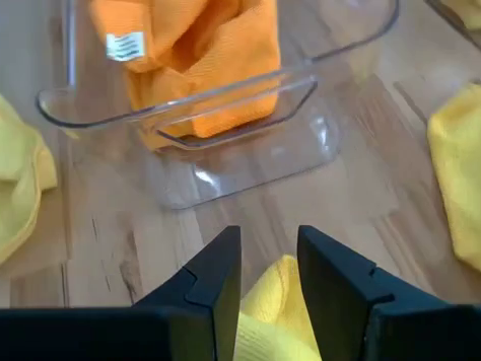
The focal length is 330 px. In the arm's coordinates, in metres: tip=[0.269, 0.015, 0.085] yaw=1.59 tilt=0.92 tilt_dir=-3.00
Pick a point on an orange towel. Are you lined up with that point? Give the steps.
Orange towel: pixel (228, 46)
Where the gripper would land if lowered straight down: (281, 294)
Error right in the picture ≈ -0.022 m
Error up in the picture ≈ 0.148 m
Picture right, in the arm's axes = (cos(yaw), sin(yaw)) = (cos(1.59), sin(1.59)) = (-0.019, 1.000)
Picture up, in the arm's axes = (-sin(yaw), cos(yaw)) = (-1.000, -0.019)
Move = error right × picture right + error up × picture up = -0.022 × (-0.019, 1.000) + 0.148 × (-1.000, -0.019) = (-0.148, -0.025) m
Goal = tip + move = (0.269, 0.015) + (-0.148, -0.025) = (0.121, -0.010) m
Distance to move = √((-0.148)² + (-0.025)²) = 0.150 m
Lined up (within 0.02 m)? 0.150 ≥ 0.02, so no
